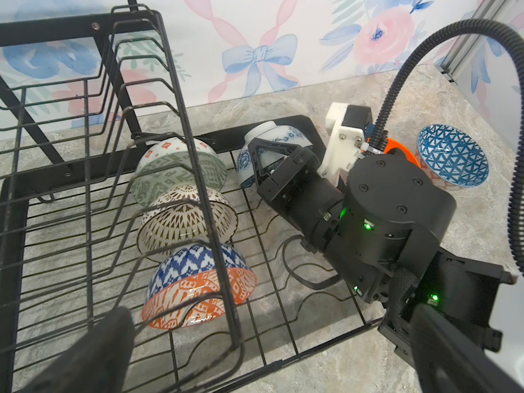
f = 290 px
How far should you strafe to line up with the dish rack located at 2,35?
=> The lateral shift required before the jaws line up with the dish rack located at 2,35 is 8.4 inches left.
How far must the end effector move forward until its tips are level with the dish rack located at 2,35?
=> In the gripper's forward direction, the gap from the tips to the dish rack located at 2,35 measures 7.4 inches.
